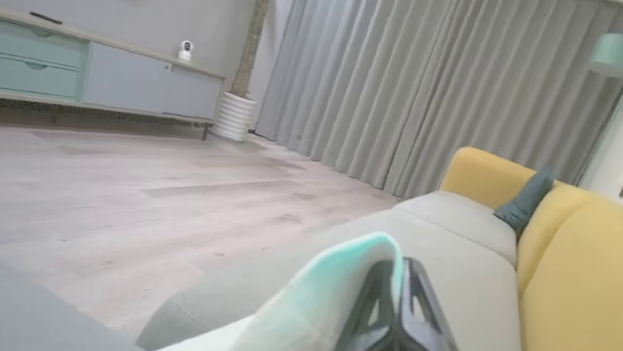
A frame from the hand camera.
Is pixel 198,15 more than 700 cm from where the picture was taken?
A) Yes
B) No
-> B)
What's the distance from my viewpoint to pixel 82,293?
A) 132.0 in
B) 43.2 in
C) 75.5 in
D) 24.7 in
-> B)
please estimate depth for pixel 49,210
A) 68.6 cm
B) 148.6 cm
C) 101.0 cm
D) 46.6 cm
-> B)
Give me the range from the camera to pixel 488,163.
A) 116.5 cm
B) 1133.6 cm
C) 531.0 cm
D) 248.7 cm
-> D)
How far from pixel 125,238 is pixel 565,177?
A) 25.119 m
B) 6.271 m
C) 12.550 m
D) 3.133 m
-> D)
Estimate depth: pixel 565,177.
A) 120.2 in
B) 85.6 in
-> A)
